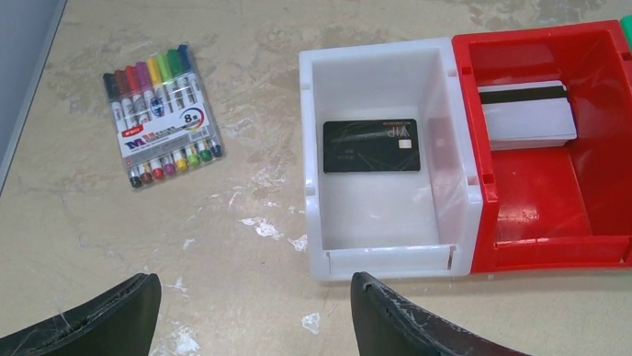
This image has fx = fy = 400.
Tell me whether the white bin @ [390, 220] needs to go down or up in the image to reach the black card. Up
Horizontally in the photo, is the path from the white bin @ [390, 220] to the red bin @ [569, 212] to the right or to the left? Right
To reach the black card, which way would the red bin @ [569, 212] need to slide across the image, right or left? Left
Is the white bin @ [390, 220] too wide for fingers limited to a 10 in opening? No
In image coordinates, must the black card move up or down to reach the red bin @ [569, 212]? Down
